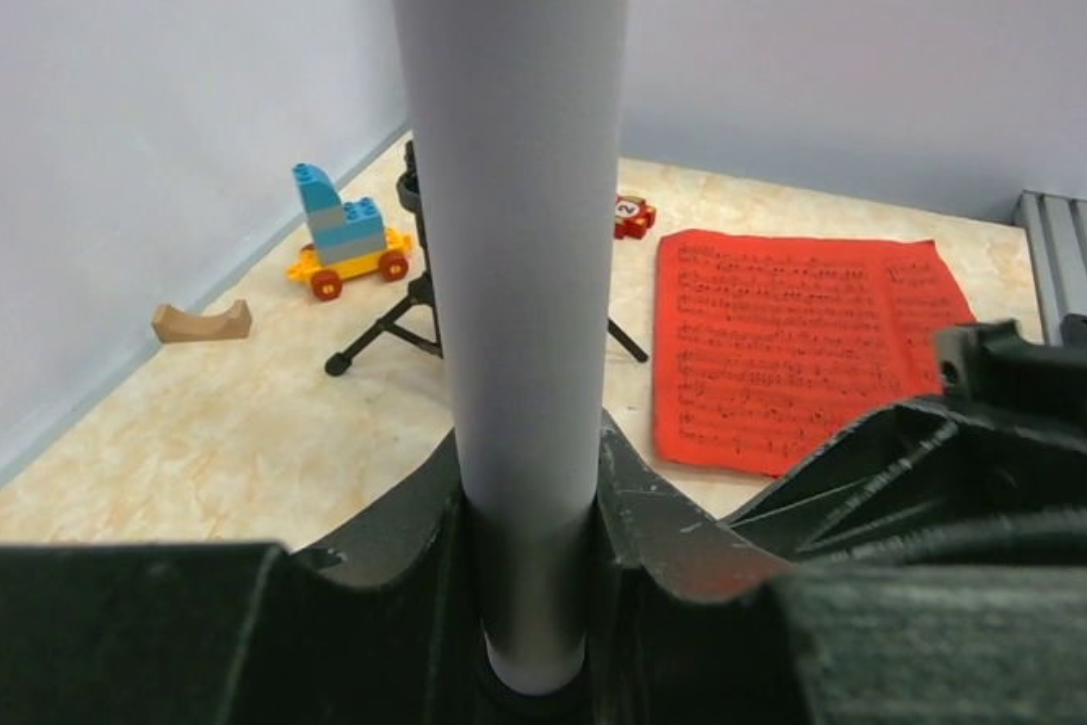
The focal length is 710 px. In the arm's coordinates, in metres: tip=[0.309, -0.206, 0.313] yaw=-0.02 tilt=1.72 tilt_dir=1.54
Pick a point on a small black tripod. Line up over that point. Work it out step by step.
Small black tripod: at (377, 329)
Going straight down, the gripper lands: below the picture
Offset right in the picture ≈ -0.147 m
Offset up in the picture ≈ 0.329 m
Picture right, in the arm's axes = (cos(yaw), sin(yaw)) = (cos(-0.02), sin(-0.02)) = (1.000, -0.020)
Picture up, in the arm's axes = (-sin(yaw), cos(yaw)) = (0.020, 1.000)
Move = offset right × picture right + offset up × picture up = -0.147 × (1.000, -0.020) + 0.329 × (0.020, 1.000) = (-0.140, 0.332) m
New position = tip + move = (0.309, -0.206) + (-0.140, 0.332) = (0.169, 0.126) m
Length of the move = √((-0.140)² + 0.332²) = 0.360 m
Lined up before the move (within 0.02 m)? 0.360 ≥ 0.02, so no
